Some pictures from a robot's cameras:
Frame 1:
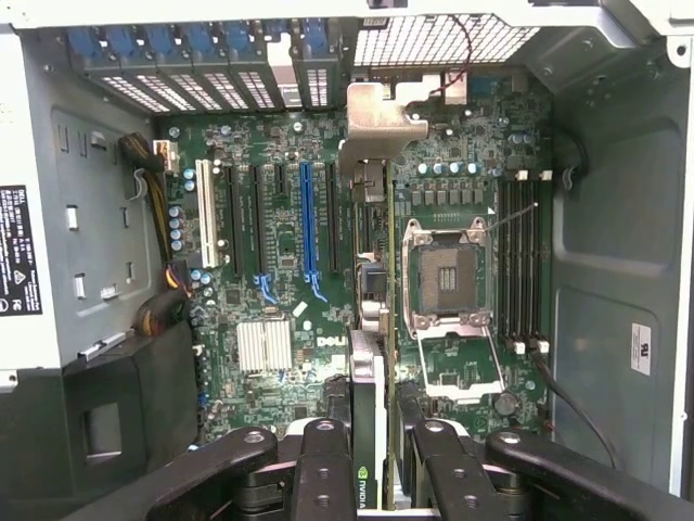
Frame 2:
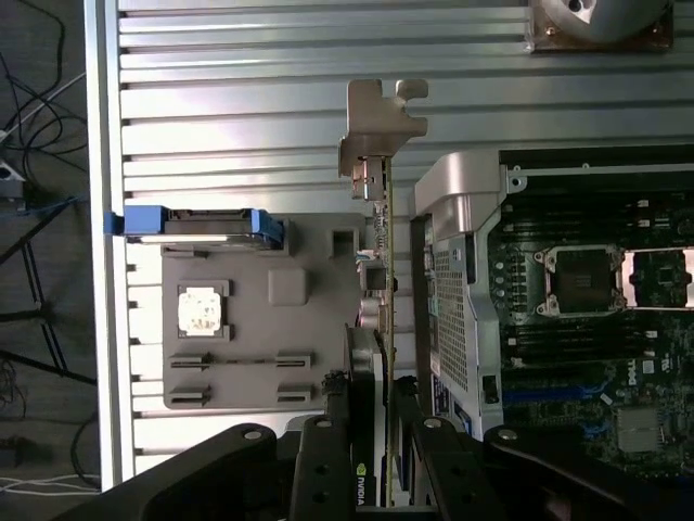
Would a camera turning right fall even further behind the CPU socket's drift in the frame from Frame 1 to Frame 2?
no

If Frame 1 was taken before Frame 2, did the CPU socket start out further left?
yes

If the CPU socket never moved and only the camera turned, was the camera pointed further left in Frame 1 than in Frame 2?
no

